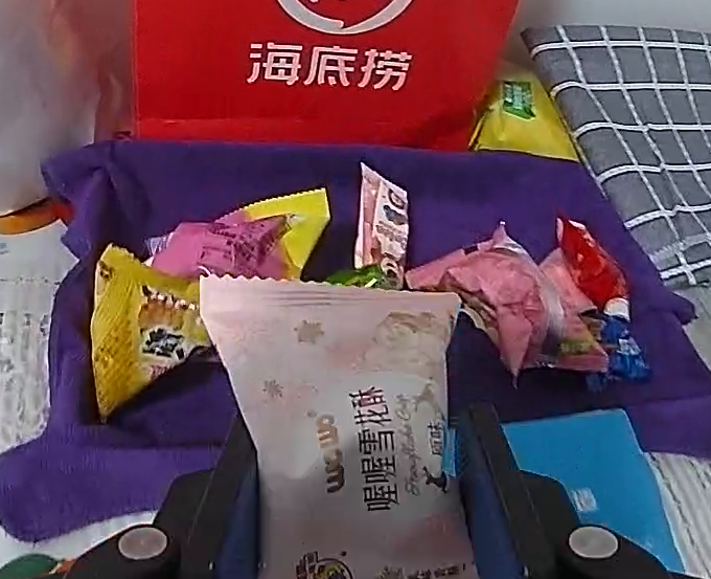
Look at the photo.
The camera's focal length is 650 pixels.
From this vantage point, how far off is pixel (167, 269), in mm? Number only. 278
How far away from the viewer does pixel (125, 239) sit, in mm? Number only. 339
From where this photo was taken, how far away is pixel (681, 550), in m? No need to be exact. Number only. 0.29
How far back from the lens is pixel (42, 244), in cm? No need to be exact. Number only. 34
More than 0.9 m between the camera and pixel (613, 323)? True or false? False.
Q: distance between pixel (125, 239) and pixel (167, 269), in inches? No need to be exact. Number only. 3
